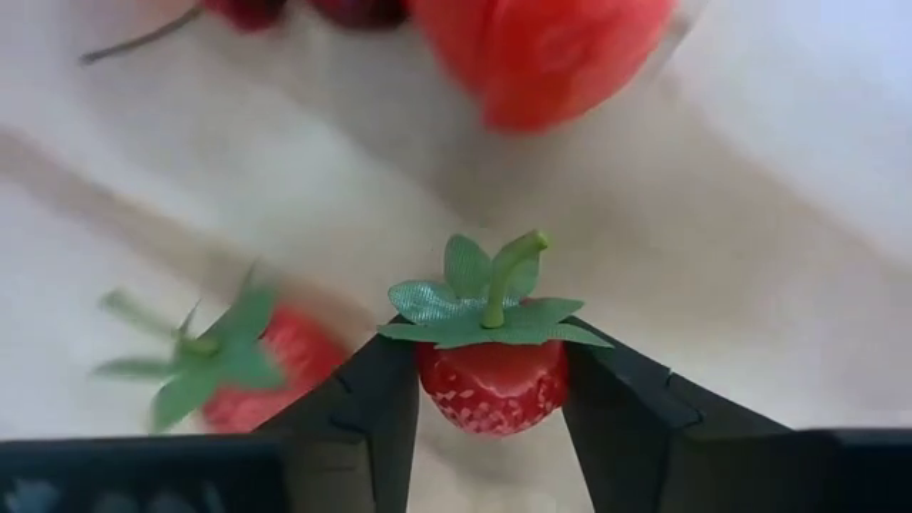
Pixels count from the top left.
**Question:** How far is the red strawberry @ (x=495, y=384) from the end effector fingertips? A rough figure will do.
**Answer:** 3 cm

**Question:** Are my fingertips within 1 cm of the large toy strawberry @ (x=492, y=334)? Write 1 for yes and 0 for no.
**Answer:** 0

